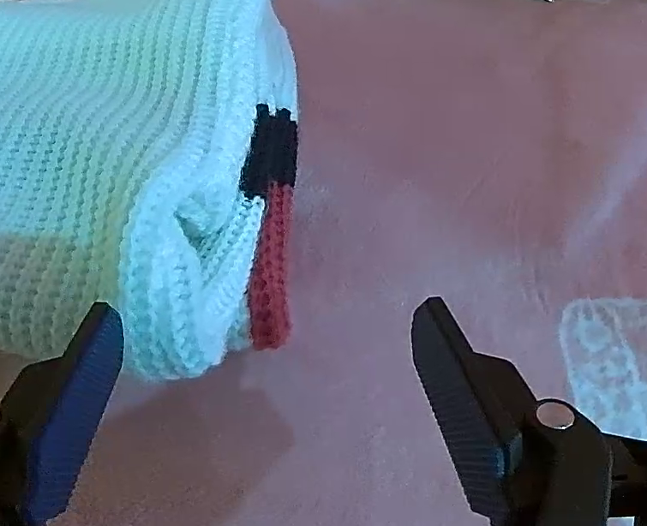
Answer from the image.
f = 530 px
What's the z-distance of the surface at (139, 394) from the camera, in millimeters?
About 191 millimeters.
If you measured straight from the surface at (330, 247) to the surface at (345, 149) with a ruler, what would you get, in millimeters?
About 66 millimeters.
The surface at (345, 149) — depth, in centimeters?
About 27.8 centimeters.
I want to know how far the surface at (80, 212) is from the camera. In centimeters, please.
About 14.4 centimeters.
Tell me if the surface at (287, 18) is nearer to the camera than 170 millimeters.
No.
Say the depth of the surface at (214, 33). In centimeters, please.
About 19.3 centimeters.
